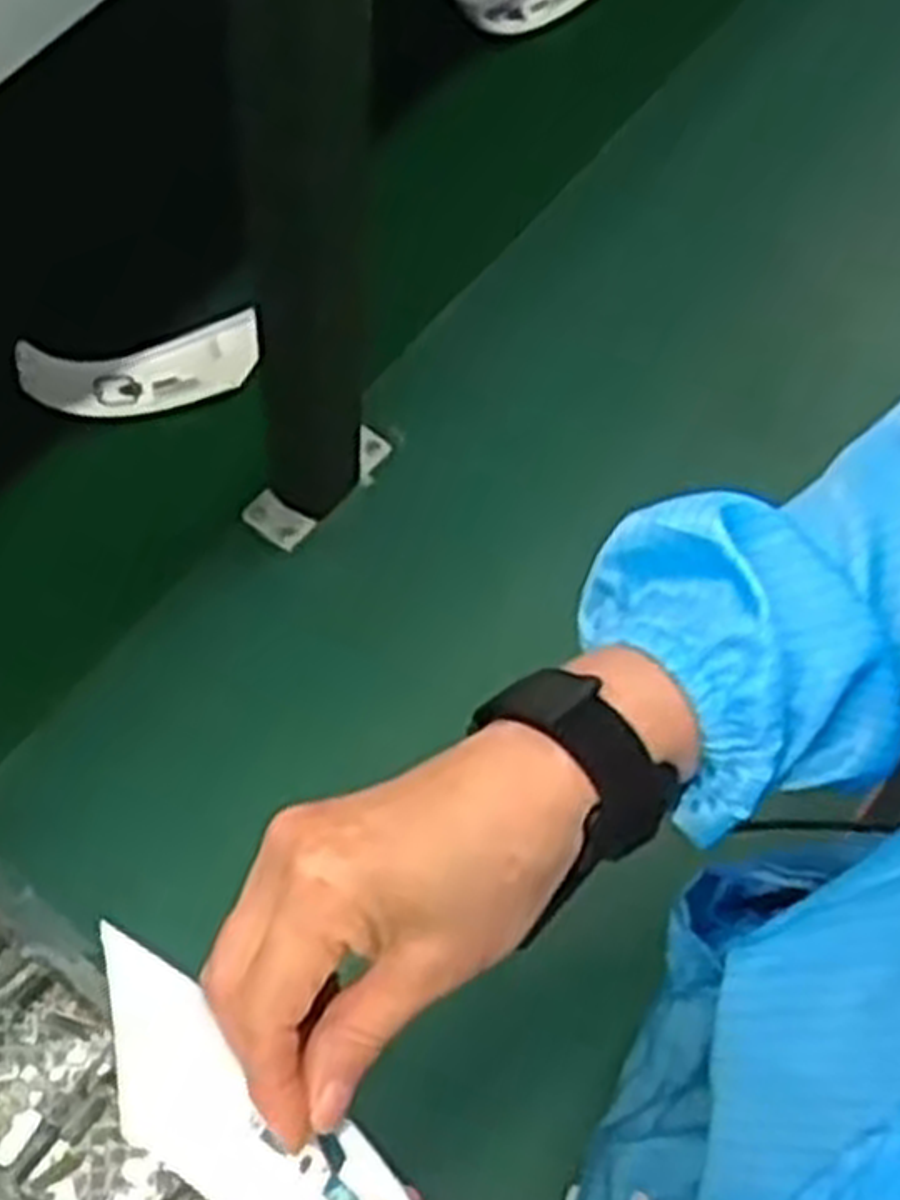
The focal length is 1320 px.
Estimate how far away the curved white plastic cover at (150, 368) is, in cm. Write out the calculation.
Endpoints: (21, 388), (259, 353)
True size ~ 15.8 cm
Size in pixels = sqrt((259 - 21)**2 + (388 - 353)**2) = 241 px
Depth = focal length * true size / size in pixels = 1320 * 15.8 / 241 = 86.5 cm
